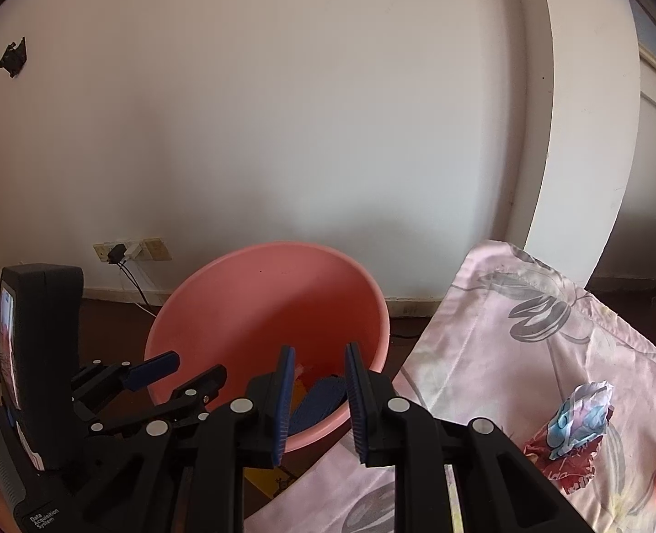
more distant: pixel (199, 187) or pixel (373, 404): Pixel (199, 187)
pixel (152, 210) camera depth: 71.4 centimeters
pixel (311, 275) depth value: 31.7 centimeters
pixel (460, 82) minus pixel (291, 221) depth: -27.8 centimeters
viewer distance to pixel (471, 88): 41.5 centimeters
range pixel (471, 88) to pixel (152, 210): 87.2 centimeters
